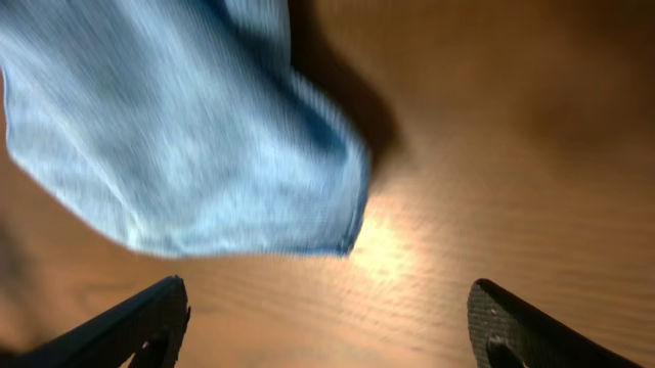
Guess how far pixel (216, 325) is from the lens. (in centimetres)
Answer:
~24.3 cm
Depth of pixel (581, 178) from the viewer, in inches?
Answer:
~4.7 in
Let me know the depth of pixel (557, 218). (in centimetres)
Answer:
~12.6 cm
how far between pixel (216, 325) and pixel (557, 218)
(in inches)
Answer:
~8.8 in
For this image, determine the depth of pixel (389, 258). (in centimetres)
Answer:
~16.3 cm
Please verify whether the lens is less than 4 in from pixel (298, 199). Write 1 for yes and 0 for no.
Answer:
0
